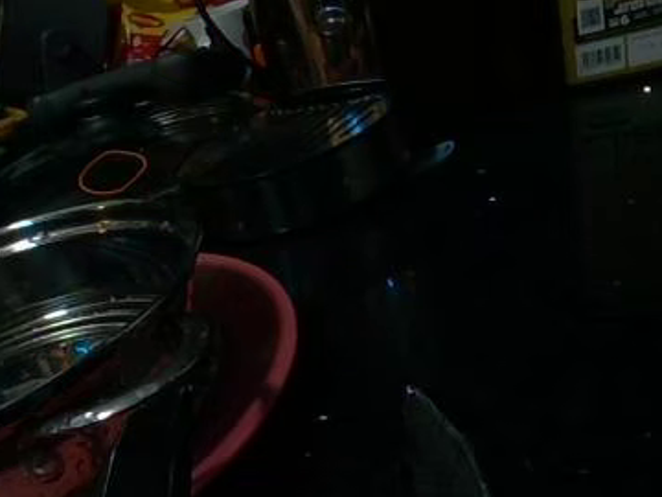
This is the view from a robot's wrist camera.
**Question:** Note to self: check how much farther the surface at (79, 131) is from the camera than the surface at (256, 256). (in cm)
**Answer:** 21.3

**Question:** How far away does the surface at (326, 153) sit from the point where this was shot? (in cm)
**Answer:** 36.2

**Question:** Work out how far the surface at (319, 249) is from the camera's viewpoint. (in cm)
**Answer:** 34.9

